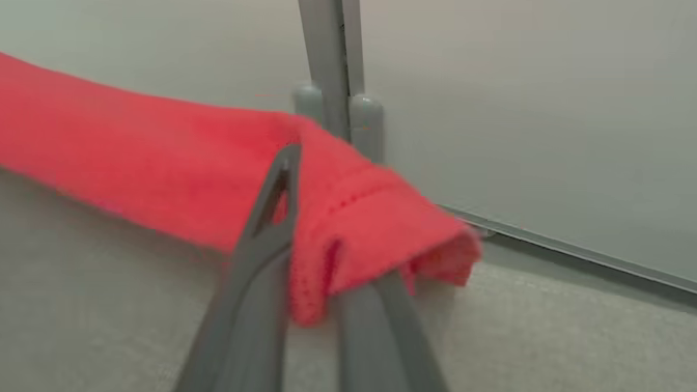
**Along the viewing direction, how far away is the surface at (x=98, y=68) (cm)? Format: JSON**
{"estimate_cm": 64.1}

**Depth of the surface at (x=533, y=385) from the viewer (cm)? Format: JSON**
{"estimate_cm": 26.5}

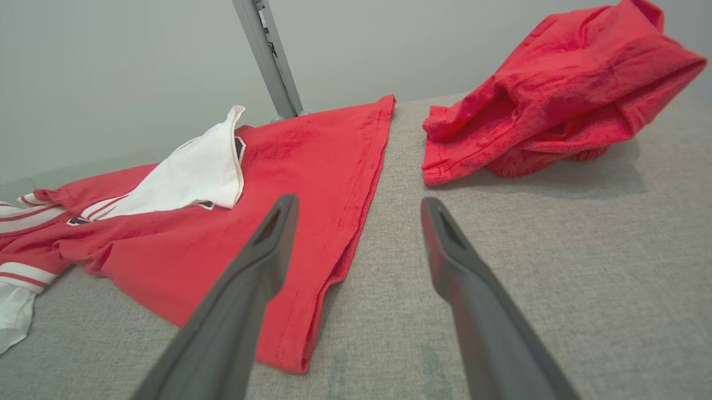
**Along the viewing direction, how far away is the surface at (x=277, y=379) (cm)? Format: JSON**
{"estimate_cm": 16.8}

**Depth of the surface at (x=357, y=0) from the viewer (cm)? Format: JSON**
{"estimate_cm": 57.4}

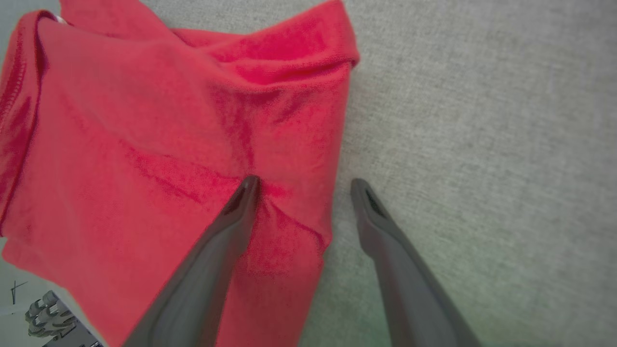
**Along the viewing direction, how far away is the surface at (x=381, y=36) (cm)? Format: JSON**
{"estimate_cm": 10.2}

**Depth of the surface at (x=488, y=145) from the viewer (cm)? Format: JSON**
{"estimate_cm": 8.6}

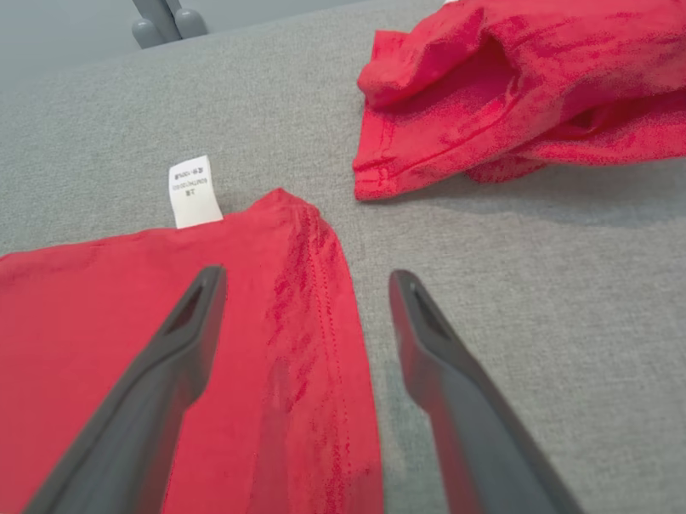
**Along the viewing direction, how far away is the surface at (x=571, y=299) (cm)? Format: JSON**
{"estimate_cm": 17.8}

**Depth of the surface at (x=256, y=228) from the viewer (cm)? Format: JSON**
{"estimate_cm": 19.9}

